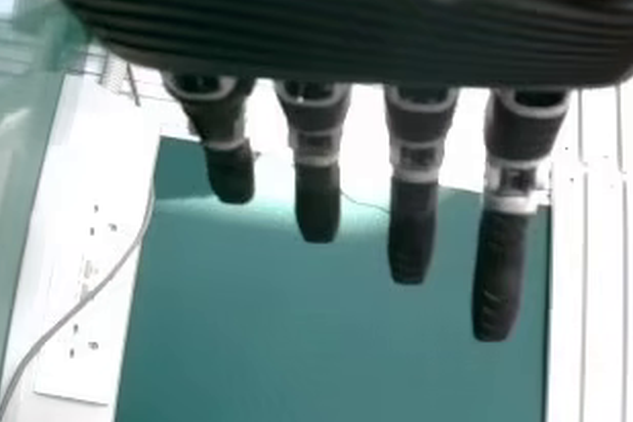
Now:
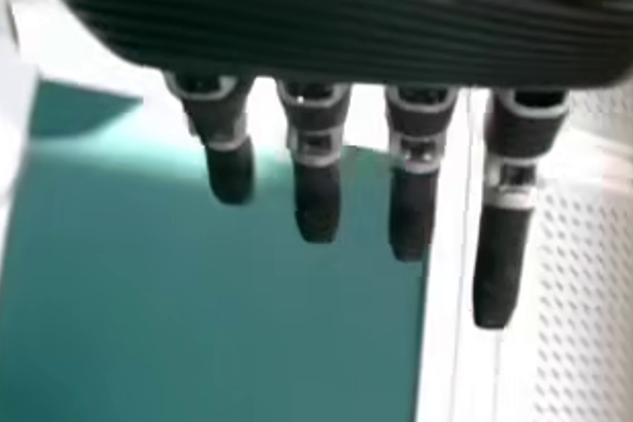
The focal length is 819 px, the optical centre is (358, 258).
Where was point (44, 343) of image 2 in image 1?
[172, 392]
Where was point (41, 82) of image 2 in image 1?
[162, 142]
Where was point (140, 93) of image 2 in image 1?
[260, 150]
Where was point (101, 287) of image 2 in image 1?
[228, 338]
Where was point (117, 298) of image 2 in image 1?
[244, 348]
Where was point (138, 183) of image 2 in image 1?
[261, 236]
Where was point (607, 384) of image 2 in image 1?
out of view
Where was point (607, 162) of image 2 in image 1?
out of view
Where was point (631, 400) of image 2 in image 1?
out of view
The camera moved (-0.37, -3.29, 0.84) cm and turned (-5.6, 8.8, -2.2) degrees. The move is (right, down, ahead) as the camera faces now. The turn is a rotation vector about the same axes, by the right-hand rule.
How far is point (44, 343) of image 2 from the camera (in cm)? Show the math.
Same point in image 1: (172, 392)
Lens distortion: too large to triangulate
Depth ≈ 71.2 cm
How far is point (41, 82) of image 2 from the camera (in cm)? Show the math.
Same point in image 1: (162, 142)
Lens distortion: too large to triangulate
Depth ≈ 74.7 cm
